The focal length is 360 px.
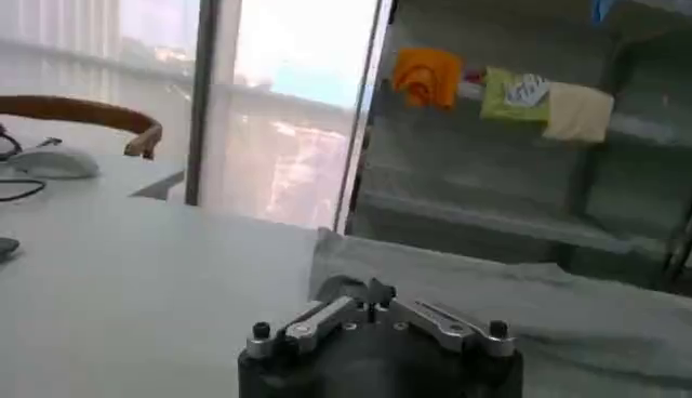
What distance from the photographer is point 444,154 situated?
142.2 centimetres

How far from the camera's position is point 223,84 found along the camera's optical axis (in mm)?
1569

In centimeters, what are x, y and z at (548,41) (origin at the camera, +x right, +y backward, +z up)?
(76.7, -134.7, 61.6)

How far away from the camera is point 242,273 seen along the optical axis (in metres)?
0.37

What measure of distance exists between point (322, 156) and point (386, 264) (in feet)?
3.96

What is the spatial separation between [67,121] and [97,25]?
0.46 m

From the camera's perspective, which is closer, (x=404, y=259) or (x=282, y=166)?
(x=404, y=259)

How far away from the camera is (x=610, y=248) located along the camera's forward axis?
1.13 metres

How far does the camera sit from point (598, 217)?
133.7 centimetres

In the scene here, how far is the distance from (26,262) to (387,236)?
1256 millimetres

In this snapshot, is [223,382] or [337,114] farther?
[337,114]

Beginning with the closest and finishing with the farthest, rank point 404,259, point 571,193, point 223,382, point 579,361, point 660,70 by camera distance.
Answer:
point 223,382 < point 579,361 < point 404,259 < point 660,70 < point 571,193

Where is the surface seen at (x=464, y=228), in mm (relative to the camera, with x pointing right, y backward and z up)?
(483, -1469, -104)

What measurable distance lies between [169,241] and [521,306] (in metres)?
0.42

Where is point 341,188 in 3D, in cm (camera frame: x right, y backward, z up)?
(-2.8, -164.5, 6.8)

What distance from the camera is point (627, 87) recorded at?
131.5cm

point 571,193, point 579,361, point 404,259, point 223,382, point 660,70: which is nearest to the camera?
point 223,382

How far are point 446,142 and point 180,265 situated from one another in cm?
122.6

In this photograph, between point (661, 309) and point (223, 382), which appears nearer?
point (223, 382)

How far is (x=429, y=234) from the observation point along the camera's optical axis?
1.48 metres

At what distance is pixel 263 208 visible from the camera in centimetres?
169.9

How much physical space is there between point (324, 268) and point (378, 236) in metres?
1.08

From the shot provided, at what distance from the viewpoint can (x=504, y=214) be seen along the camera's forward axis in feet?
3.77
